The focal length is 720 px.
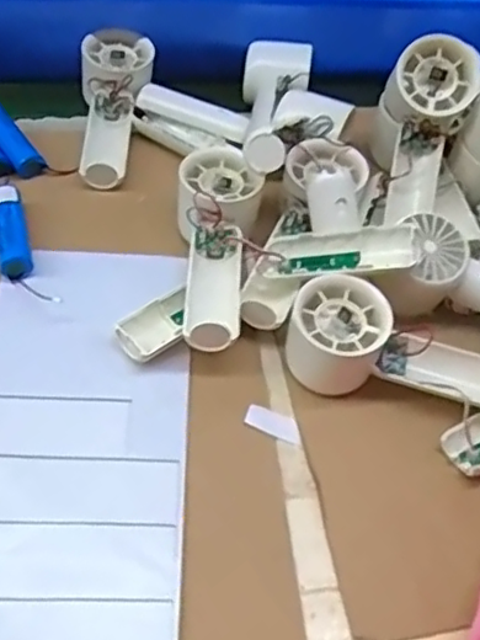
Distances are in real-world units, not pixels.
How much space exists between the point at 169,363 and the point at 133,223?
13.1 centimetres

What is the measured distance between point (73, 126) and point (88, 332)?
20.9 centimetres

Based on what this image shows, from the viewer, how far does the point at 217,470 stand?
0.42 m

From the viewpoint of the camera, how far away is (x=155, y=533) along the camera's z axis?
15.69 inches

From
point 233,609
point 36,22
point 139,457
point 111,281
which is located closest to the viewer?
point 233,609

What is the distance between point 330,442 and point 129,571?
13.6 centimetres

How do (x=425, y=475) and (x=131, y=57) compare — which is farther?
(x=131, y=57)

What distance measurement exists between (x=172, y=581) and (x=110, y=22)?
1.408ft

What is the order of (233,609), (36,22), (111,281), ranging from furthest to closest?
1. (36,22)
2. (111,281)
3. (233,609)

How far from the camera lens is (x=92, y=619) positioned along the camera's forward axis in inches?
14.67

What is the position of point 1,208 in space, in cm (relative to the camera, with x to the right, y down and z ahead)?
(-16.5, -7.8, 49.5)

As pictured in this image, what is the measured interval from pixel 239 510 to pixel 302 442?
0.06 metres

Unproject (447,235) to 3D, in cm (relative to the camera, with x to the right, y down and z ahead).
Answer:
(13.2, -5.5, 46.1)

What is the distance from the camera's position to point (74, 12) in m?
0.56

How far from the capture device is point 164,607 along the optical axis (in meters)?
0.38

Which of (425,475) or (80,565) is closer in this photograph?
(80,565)

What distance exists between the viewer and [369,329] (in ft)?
1.42

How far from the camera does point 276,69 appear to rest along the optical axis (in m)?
0.59

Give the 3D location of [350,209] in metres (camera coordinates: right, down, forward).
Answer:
(0.073, -0.074, 0.477)

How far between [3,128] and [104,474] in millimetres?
296

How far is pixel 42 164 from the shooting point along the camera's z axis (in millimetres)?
537

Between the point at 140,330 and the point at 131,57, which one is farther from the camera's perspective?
the point at 131,57

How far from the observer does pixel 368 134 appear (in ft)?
1.92
